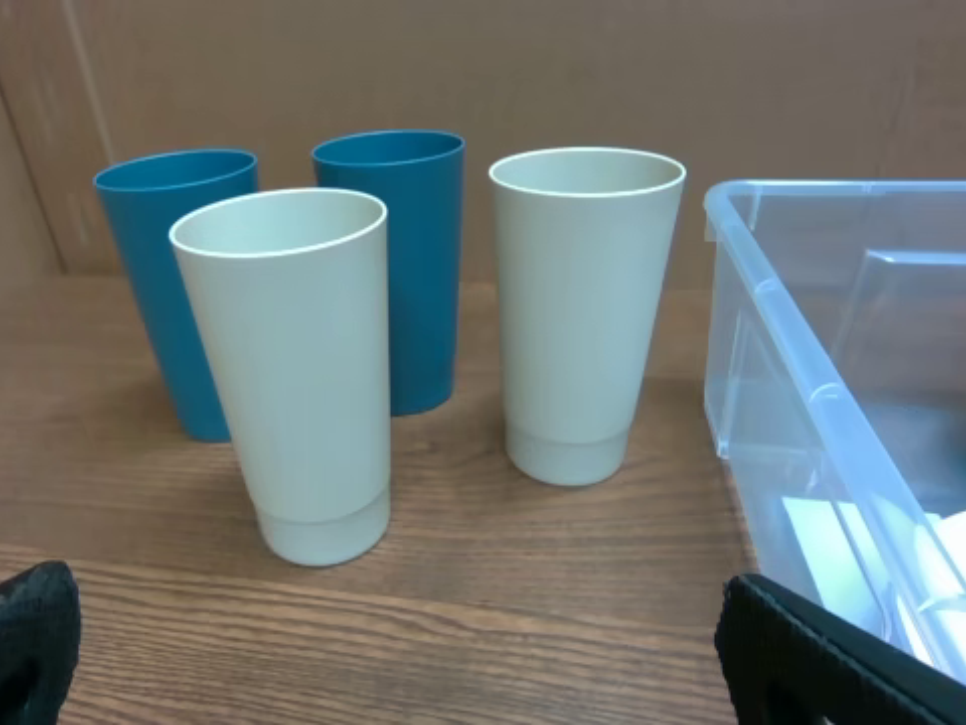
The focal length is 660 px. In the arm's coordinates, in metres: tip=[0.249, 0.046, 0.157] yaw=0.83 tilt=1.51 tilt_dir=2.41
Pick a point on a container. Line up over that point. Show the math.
Container: pixel (874, 268)
Where the gripper would land: below the image
Error right in the image ≈ 0.268 m
Error up in the image ≈ 0.288 m
Image right, in the arm's axes = (cos(yaw), sin(yaw)) = (cos(0.83), sin(0.83)) = (0.675, 0.738)
Image up, in the arm's axes = (-sin(yaw), cos(yaw)) = (-0.738, 0.675)
Move = error right × image right + error up × image up = 0.268 × (0.675, 0.738) + 0.288 × (-0.738, 0.675) = (-0.032, 0.392) m
Goal = tip + move = (0.249, 0.046) + (-0.032, 0.392) = (0.217, 0.438) m
Distance to move = √((-0.032)² + 0.392²) = 0.393 m
Lined up before moving (within 0.02 m)? 0.393 ≥ 0.02, so no
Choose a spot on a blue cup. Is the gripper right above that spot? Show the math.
Blue cup: pixel (417, 172)
Where the gripper would land: below the image
Error right in the image ≈ 0.006 m
Error up in the image ≈ 0.289 m
Image right, in the arm's axes = (cos(yaw), sin(yaw)) = (cos(0.83), sin(0.83)) = (0.675, 0.738)
Image up, in the arm's axes = (-sin(yaw), cos(yaw)) = (-0.738, 0.675)
Move = error right × image right + error up × image up = 0.006 × (0.675, 0.738) + 0.289 × (-0.738, 0.675) = (-0.209, 0.200) m
Goal = tip + move = (0.249, 0.046) + (-0.209, 0.200) = (0.040, 0.246) m
Distance to move = √((-0.209)² + 0.200²) = 0.289 m
Lined up (within 0.02 m)? 0.289 ≥ 0.02, so no
